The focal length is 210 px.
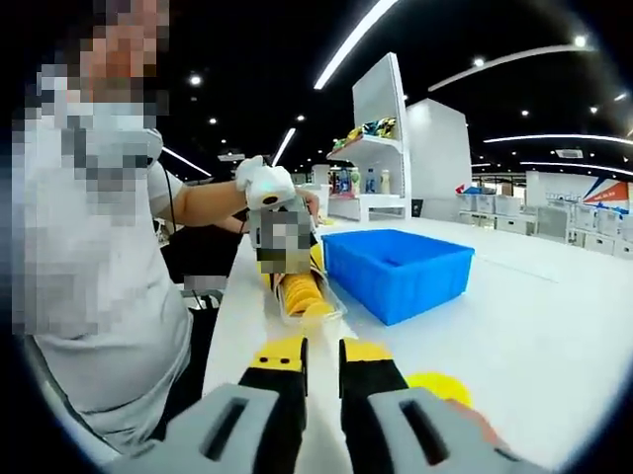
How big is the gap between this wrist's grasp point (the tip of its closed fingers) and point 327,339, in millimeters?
96

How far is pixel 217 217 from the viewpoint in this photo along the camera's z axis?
1.473ft

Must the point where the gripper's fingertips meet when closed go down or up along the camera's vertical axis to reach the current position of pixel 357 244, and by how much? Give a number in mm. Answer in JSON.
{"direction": "up", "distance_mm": 43}

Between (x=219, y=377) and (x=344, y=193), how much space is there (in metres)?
1.276

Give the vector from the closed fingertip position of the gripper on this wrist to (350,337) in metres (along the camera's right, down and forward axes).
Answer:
(0.014, 0.052, 0.080)

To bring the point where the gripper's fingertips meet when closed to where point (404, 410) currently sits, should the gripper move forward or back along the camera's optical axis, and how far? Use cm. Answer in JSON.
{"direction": "back", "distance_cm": 8.2}

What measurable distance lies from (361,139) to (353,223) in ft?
1.702

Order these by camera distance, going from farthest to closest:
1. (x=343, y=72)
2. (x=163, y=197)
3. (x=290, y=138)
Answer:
(x=290, y=138) > (x=343, y=72) > (x=163, y=197)

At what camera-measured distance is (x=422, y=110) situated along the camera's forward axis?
2447 millimetres

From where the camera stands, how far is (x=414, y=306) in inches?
8.93

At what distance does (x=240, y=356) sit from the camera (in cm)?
17.0

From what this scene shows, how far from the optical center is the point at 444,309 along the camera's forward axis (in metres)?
0.239

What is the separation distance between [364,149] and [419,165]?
1826 millimetres

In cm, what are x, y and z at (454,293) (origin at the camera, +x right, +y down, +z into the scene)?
(18.5, 8.1, 25.6)

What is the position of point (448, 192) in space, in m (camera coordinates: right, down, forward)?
(1.773, -0.683, 2.635)

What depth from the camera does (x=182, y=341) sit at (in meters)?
0.226

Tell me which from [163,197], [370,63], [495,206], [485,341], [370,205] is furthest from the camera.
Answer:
[370,63]

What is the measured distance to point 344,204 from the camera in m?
1.377

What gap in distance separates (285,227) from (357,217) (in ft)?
3.336

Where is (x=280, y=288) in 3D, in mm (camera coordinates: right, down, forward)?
(-58, 62, 248)

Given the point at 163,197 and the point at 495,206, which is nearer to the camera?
the point at 163,197

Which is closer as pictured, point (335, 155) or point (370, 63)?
point (335, 155)

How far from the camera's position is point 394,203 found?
4.133 feet

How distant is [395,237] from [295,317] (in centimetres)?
30.1

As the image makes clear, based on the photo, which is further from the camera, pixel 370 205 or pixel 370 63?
pixel 370 63

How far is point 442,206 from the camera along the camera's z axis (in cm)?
197.4

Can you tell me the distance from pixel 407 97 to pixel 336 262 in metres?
3.667
